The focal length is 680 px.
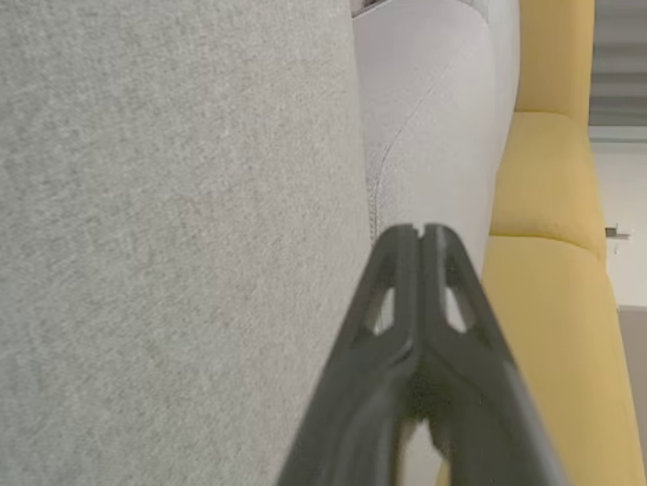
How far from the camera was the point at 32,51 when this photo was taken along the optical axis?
150 mm

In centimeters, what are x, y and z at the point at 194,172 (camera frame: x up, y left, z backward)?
(2.2, 3.8, -21.0)

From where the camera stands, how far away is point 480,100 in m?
1.185

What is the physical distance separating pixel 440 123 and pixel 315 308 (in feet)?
1.875

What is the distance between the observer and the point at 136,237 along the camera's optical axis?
18.6 centimetres

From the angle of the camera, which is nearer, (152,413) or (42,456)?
(42,456)

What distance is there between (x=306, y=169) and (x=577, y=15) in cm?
261.2

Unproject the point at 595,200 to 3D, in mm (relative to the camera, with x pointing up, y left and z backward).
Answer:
(131, -841, -2005)

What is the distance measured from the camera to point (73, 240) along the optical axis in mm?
166

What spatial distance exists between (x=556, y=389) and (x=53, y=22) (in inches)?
46.61

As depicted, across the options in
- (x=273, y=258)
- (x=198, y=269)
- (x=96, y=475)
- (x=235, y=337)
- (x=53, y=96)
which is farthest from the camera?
(x=273, y=258)

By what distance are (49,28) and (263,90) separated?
0.351ft

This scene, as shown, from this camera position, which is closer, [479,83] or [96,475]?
[96,475]

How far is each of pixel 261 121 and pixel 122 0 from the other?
3.36 inches

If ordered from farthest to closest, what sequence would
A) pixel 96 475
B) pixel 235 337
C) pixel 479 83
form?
pixel 479 83 > pixel 235 337 > pixel 96 475

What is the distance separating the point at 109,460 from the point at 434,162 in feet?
2.131

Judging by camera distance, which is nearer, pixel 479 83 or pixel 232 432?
pixel 232 432

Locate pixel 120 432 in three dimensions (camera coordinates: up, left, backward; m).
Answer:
(-0.049, 0.052, -0.186)

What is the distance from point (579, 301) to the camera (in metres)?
1.449

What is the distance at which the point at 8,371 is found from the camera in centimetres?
15.2

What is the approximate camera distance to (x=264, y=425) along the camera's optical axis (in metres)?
0.267

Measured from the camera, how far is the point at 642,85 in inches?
133.41

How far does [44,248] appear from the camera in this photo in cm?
15.7
